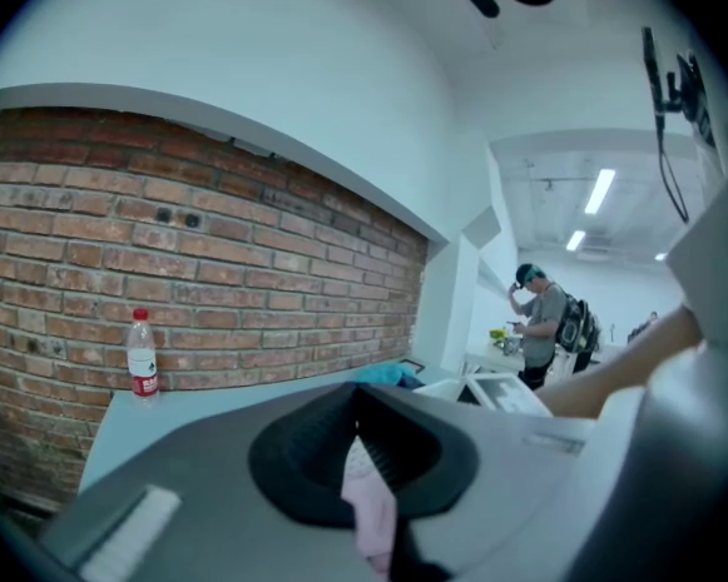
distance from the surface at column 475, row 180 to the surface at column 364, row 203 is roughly 684 millimetres
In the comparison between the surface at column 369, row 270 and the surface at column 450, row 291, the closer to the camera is the surface at column 369, row 270.
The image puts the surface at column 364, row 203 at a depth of 702 millimetres.
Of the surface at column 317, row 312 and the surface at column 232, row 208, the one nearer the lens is the surface at column 232, row 208.
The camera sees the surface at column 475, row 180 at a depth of 869 millimetres.
